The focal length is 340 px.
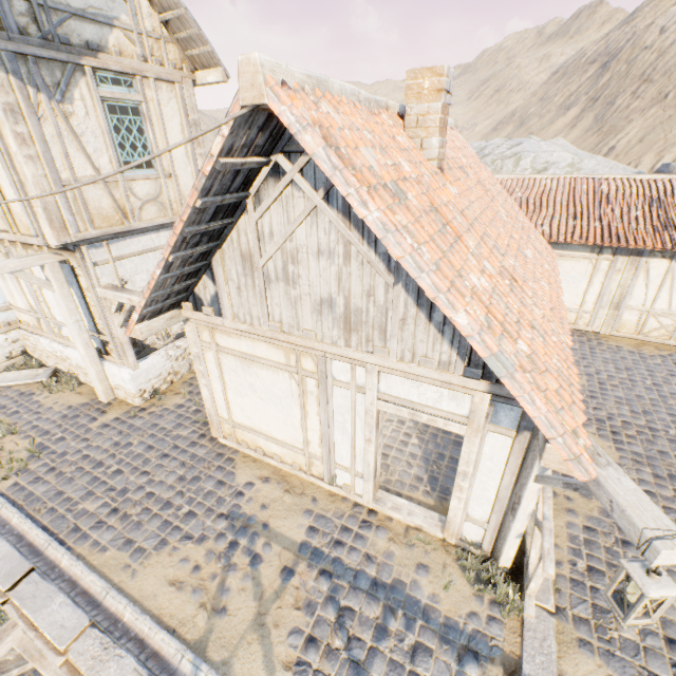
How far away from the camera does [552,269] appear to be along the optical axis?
7.05m

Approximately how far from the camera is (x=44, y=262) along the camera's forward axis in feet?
22.3

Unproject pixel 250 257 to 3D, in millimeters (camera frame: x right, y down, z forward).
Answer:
(-1180, -1094, 4578)

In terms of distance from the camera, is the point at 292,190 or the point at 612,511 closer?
the point at 612,511

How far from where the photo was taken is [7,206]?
625 centimetres

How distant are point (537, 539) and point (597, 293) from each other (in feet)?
30.1

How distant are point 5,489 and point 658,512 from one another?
9.57 meters

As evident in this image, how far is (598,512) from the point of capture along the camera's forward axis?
18.7ft

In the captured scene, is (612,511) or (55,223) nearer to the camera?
(612,511)

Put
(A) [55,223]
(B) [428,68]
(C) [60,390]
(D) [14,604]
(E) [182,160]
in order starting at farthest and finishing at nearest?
(C) [60,390]
(E) [182,160]
(A) [55,223]
(D) [14,604]
(B) [428,68]

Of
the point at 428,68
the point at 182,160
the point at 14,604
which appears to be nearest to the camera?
the point at 428,68

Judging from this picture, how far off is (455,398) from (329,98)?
3.59 m

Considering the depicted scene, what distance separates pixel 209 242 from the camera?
14.8 feet

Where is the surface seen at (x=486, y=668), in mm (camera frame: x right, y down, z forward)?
(1763, 3922, 4016)

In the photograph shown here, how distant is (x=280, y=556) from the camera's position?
17.0 feet

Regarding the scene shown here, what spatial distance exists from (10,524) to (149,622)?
338 centimetres

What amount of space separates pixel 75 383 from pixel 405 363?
921 centimetres

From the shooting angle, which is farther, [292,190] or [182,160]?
[182,160]

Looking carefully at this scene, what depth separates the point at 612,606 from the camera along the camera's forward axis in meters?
2.99

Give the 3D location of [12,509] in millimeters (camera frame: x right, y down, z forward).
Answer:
(-5656, 2979, 5867)

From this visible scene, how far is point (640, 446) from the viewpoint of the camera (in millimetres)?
6953

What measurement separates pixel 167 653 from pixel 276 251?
5.16 metres

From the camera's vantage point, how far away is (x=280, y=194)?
3955mm
